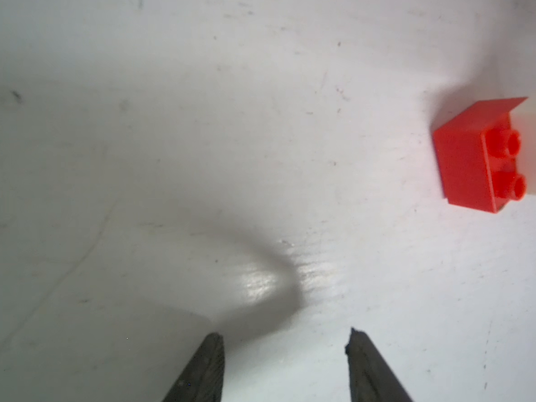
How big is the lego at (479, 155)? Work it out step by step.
Actual span ≈ 3.9 cm
Opposite edges: (479, 101), (480, 209)
Span in the image = √((480 - 479)² + (209 - 101)²) = 108 px
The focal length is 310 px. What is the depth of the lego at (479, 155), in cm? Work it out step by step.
Depth = focal length · actual span / span in the image = 310 · 3.9 / 108 = 11.2 cm
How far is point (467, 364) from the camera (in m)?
0.15
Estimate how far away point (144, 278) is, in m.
0.09
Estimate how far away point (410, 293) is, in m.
0.13
